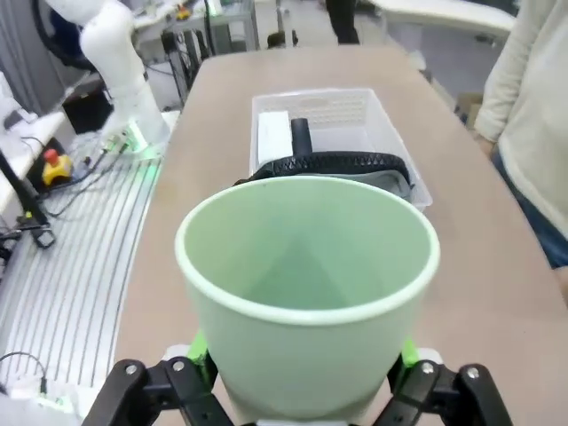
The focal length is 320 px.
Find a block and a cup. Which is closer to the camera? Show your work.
Block: pixel (272, 133), depth ≈ 45.2 cm
Cup: pixel (305, 288), depth ≈ 14.4 cm
Depths: 14.4 < 45.2
Closer: cup
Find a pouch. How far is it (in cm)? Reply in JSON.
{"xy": [329, 166], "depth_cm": 36.0}
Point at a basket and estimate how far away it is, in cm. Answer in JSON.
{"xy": [414, 175], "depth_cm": 37.8}
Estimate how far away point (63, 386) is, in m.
0.411
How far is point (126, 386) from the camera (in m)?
0.082
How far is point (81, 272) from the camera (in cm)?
58.0
